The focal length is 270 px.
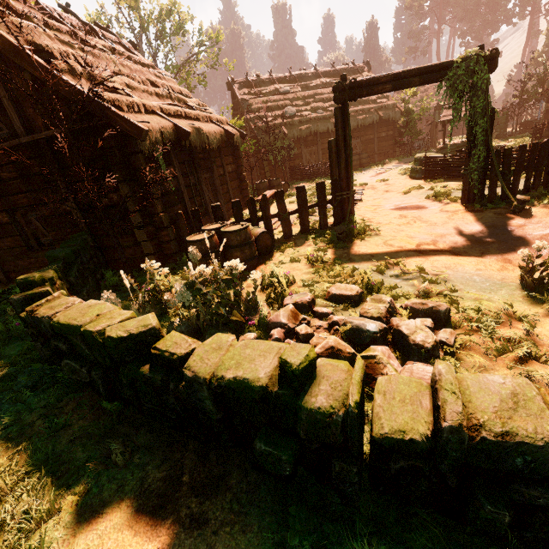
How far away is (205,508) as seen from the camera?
2125 mm

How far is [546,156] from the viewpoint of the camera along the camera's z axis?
7.57 metres

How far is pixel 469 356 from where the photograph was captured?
3045mm

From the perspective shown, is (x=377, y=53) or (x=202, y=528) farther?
(x=377, y=53)

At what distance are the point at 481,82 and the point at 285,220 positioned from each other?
19.0 ft

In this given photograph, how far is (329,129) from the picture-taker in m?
20.7

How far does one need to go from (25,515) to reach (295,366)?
8.51 feet

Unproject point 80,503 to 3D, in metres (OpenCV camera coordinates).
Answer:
(-1.65, 1.94, 2.33)

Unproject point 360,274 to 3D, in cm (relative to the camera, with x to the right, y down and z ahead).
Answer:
(162, -1, 514)

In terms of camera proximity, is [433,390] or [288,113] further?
[288,113]

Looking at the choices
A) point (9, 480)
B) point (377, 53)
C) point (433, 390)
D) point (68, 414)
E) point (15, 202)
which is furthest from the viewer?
point (377, 53)

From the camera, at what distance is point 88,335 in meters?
2.74

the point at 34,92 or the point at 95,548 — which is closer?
the point at 95,548

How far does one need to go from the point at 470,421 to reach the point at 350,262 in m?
4.43

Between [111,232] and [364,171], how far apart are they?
18.3 m

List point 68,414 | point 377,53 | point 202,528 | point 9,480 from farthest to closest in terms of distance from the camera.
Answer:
point 377,53 > point 68,414 > point 9,480 > point 202,528

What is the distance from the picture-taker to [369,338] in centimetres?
315

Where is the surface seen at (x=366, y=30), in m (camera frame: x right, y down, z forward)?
(23.58, -62.40, 70.19)

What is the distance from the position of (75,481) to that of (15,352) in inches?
144

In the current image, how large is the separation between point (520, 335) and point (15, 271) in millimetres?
12613

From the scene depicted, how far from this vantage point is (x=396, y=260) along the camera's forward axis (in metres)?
5.47

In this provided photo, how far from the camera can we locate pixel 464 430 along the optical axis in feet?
4.64

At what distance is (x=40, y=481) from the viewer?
252 cm
